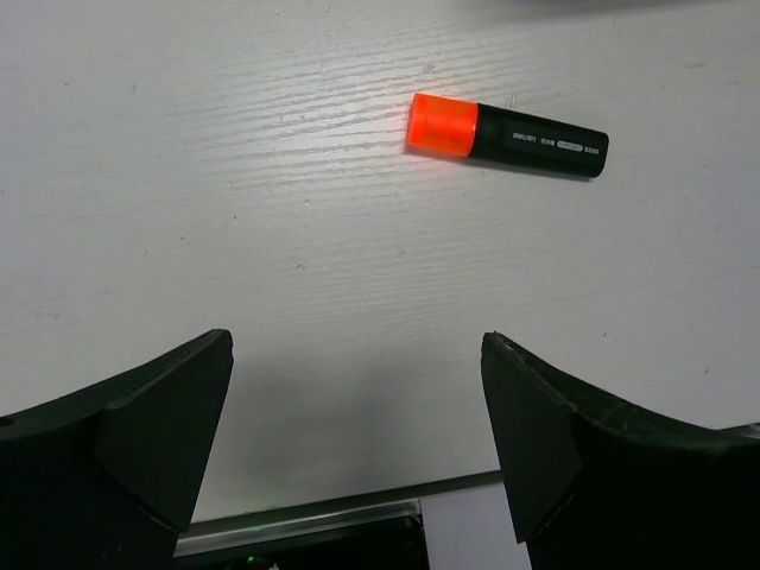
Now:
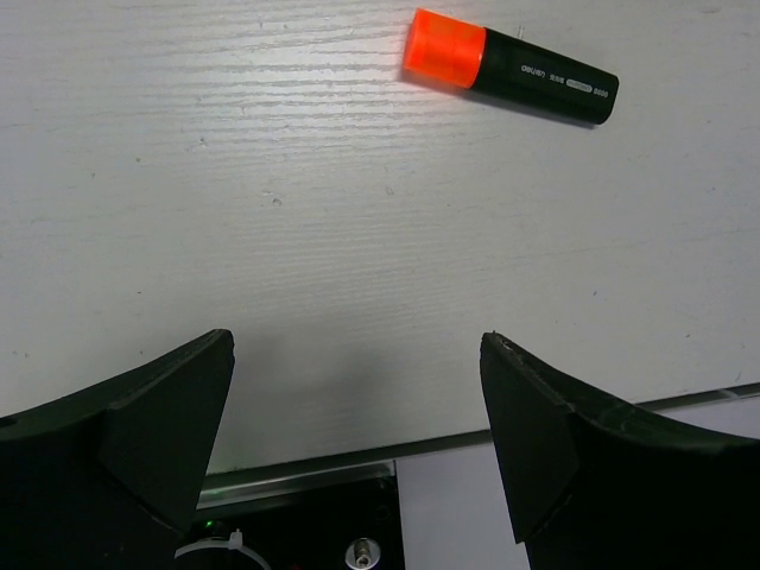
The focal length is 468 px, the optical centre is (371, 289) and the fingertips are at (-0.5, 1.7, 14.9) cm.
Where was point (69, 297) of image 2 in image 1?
[126, 357]
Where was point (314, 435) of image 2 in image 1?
[341, 475]
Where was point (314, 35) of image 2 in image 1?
[327, 121]
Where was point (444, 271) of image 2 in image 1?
[456, 320]
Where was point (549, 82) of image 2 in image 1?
[540, 145]
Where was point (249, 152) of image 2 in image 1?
[275, 225]
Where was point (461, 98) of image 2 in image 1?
[461, 164]
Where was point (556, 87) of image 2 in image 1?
[547, 149]
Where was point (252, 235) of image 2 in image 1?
[280, 297]
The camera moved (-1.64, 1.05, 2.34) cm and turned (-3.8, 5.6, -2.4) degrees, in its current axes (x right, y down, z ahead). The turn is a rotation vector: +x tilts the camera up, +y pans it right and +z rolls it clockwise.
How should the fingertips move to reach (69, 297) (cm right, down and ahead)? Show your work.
In image 1: (126, 357)
Lens distortion: small
Without the rotation = (126, 357) rotated by (3.8, -5.6, 2.4) degrees = (64, 317)
Shift in y = 317 - 297 = 20 px
Pixels from centre = 317 - 289 = 28 px
Depth = (focal length * move down - pixels from centre * move ahead) / shift = (468 * 1.05 - 28 * 2.34) / 20 = (491.4 - 65.52) / 20 = 425.88 / 20 = 21.3 cm
Right of the camera ~ -13.9 cm
Down from the camera ~ 0.4 cm
From the fingertips = (right, down, depth) - fingertips = (-13.9, 0.4, 21.3) - (-0.5, 1.7, 14.9) = (-13.4, -1.3, 6.4) cm
Between the fingers? no
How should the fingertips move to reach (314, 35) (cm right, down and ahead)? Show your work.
In image 1: (327, 121)
Lens distortion: small
Without the rotation = (327, 121) rotated by (3.8, -5.6, 2.4) degrees = (287, 80)
Shift in y = 80 - 35 = 45 px
Pixels from centre = 80 - 289 = -209 px
Depth = (focal length * move down - pixels from centre * move ahead) / shift = (468 * 1.05 - (-209) * 2.34) / 45 = (491.4 - (-489.06)) / 45 = 980.46 / 45 = 21.8 cm
Right of the camera ~ -2.7 cm
Down from the camera ~ -12.0 cm
From the fingertips = (right, down, depth) - fingertips = (-2.7, -12.0, 21.8) - (-0.5, 1.7, 14.9) = (-2.2, -13.7, 6.9) cm
Between the fingers? no
